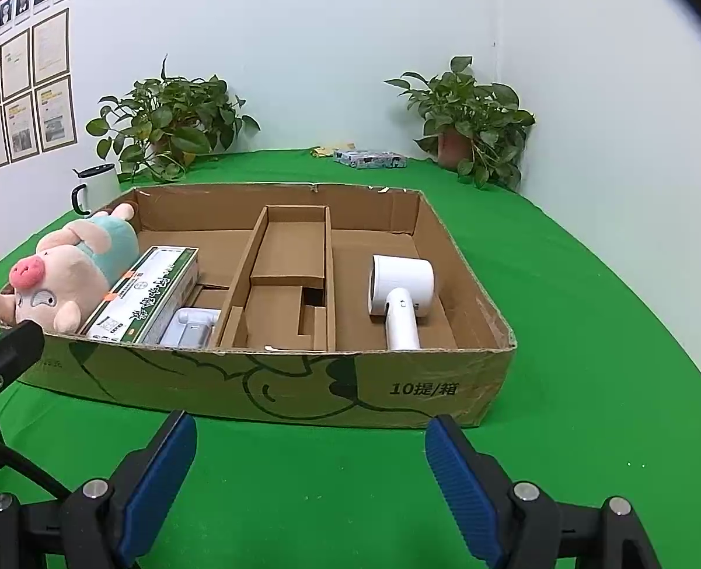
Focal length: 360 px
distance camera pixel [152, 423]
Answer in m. 0.215 metres, roughly.
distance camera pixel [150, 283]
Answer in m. 0.287 metres, roughly.
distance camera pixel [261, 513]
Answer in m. 0.174 metres, roughly.
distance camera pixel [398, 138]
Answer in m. 1.140 metres, roughly.
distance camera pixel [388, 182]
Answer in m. 0.815 metres, roughly.
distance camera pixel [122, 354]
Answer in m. 0.192 metres, roughly.
